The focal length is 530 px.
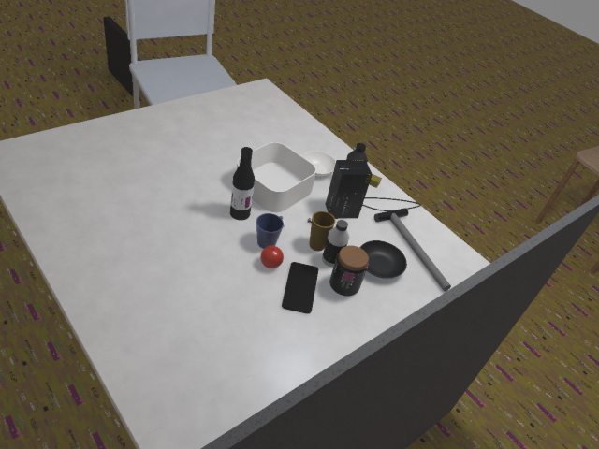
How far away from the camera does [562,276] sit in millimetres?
2618

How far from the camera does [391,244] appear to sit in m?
1.532

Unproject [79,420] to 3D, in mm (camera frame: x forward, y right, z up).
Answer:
(1751, -729, -648)

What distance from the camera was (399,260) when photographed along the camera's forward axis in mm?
1510

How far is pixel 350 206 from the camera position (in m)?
1.589

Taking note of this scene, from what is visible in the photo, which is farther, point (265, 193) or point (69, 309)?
point (265, 193)

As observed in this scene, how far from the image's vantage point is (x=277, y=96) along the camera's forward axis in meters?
2.074

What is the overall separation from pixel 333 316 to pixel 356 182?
1.324 feet

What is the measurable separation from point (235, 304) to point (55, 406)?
0.891 meters

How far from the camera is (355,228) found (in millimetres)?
1598

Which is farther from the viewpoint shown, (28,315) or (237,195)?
(28,315)

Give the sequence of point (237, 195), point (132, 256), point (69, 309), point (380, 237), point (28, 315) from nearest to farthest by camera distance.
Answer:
1. point (69, 309)
2. point (132, 256)
3. point (237, 195)
4. point (380, 237)
5. point (28, 315)

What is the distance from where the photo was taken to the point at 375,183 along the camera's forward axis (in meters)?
1.748

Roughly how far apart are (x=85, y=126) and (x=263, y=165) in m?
0.601

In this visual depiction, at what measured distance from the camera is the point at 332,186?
157.8cm

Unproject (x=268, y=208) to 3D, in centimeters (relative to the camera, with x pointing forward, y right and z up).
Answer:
(158.6, -9.4, 4.9)

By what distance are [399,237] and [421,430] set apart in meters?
0.712

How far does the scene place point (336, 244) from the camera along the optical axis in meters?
1.409

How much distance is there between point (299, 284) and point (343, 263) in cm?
14.4

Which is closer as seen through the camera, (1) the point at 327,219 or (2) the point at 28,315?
(1) the point at 327,219

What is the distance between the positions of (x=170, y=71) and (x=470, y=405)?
197.9cm

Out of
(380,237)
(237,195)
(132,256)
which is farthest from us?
(380,237)

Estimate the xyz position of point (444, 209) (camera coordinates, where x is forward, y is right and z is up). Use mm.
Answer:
(2854, 779, 83)
